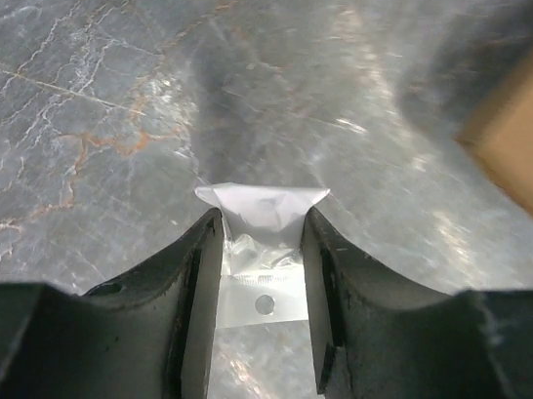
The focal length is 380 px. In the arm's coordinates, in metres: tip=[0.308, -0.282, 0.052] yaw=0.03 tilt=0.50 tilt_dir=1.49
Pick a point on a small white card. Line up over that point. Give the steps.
Small white card: pixel (262, 258)
Where the gripper would land: (261, 215)
Error right in the picture ≈ 0.000 m
Error up in the picture ≈ -0.018 m
Picture right, in the arm's axes = (cos(yaw), sin(yaw)) = (cos(0.03), sin(0.03)) = (1.000, 0.030)
Picture up, in the arm's axes = (-sin(yaw), cos(yaw)) = (-0.030, 1.000)
Move = error right · picture right + error up · picture up = 0.000 · (1.000, 0.030) + (-0.018) · (-0.030, 1.000) = (0.001, -0.018) m
Target = tip + move = (0.308, -0.282) + (0.001, -0.018) = (0.309, -0.300) m
Distance to move = √(0.001² + (-0.018)²) = 0.018 m
Lined up before the move (within 0.02 m)? 0.018 < 0.02, so yes
